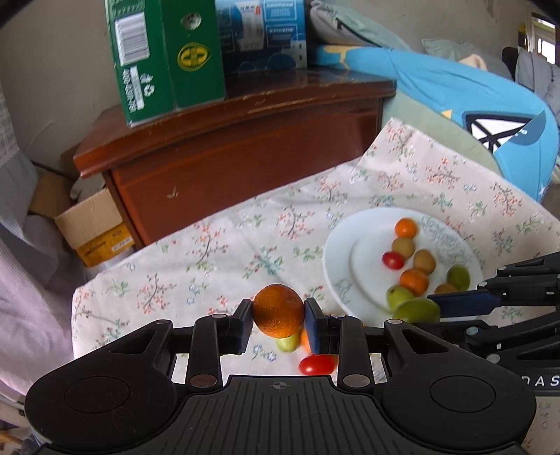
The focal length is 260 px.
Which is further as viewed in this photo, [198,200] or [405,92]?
[405,92]

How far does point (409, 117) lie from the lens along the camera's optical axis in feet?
1.241

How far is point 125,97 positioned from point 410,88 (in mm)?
416

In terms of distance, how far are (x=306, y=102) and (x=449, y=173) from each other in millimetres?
248

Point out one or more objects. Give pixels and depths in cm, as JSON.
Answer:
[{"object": "blue carton", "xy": [260, 33], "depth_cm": 40.3}, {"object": "red tomato", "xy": [316, 364], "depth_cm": 20.2}, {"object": "green carton", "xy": [164, 59], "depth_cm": 19.4}]

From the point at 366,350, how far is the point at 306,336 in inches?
5.80

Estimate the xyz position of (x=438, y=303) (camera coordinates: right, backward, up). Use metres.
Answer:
(0.111, -0.157, -0.044)

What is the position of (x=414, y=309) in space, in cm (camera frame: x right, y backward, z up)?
(8.7, -15.1, -4.4)

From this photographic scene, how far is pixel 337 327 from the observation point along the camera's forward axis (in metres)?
0.105

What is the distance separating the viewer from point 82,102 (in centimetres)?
42.8

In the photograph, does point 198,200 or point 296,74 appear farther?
point 296,74

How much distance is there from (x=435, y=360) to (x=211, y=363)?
0.067m

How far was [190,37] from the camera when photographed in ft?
0.627

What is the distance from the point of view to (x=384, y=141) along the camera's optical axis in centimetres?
39.7

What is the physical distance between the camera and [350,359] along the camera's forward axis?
0.071 metres

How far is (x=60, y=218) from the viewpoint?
32.4 cm

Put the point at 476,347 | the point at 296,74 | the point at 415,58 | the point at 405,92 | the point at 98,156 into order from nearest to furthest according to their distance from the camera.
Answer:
1. the point at 476,347
2. the point at 98,156
3. the point at 415,58
4. the point at 405,92
5. the point at 296,74

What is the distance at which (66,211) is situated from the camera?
329 mm
